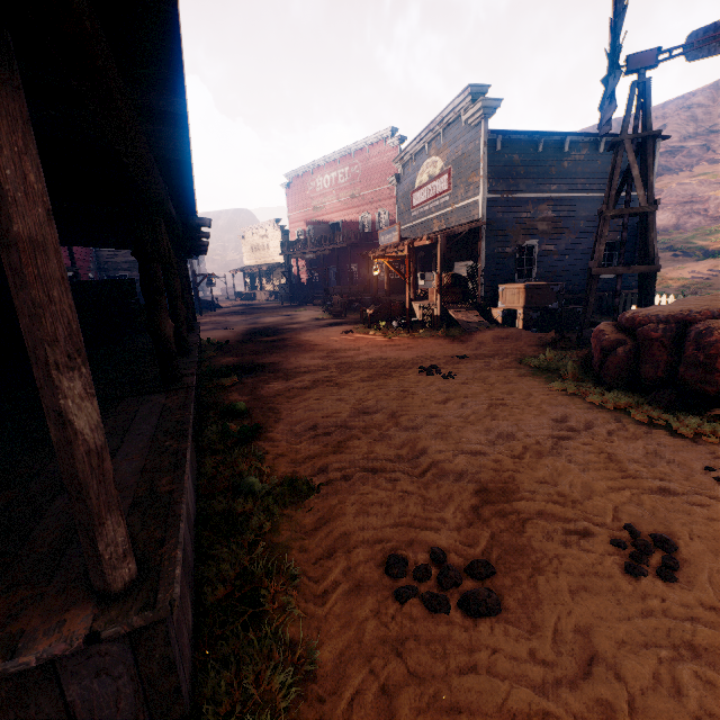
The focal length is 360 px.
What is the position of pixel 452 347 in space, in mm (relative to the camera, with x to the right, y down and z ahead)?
(2989, -417, 11594)

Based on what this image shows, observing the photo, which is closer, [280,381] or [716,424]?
[716,424]

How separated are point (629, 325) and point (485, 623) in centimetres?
650

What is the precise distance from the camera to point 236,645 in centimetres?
247

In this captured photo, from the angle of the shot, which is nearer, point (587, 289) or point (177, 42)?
point (177, 42)

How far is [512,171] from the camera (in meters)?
13.7

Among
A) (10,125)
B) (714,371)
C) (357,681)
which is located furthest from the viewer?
(714,371)

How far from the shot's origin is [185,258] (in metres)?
13.7

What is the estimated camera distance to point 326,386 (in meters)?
8.28

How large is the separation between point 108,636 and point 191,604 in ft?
3.85

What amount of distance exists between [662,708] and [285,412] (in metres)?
5.75

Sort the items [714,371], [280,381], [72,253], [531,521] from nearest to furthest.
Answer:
1. [531,521]
2. [714,371]
3. [280,381]
4. [72,253]

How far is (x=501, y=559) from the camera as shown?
3.13 metres

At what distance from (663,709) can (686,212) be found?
57485mm

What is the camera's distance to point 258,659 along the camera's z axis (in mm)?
2361

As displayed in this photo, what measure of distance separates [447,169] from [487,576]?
55.4ft

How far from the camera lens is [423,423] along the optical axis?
5.97 meters

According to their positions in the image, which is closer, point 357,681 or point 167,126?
point 357,681

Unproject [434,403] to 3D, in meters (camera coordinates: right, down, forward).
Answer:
(1.43, 0.83, 6.86)

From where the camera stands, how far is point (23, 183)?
1.39m

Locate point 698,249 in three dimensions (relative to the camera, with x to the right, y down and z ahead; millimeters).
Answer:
(30813, -10100, 32812)

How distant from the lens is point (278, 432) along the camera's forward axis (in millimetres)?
5965

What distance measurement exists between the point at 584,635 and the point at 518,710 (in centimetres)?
76
